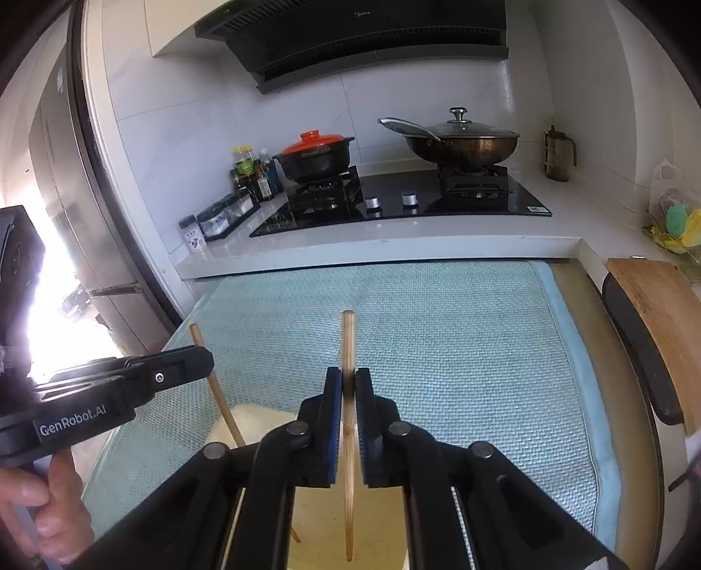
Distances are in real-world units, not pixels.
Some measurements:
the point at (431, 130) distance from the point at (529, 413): 605 millimetres
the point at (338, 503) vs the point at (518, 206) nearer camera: The point at (338, 503)
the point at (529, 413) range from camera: 240 millimetres
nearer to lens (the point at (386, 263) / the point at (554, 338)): The point at (554, 338)
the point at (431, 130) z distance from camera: 520 millimetres
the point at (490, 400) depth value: 271 millimetres
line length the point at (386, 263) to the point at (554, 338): 343 millimetres
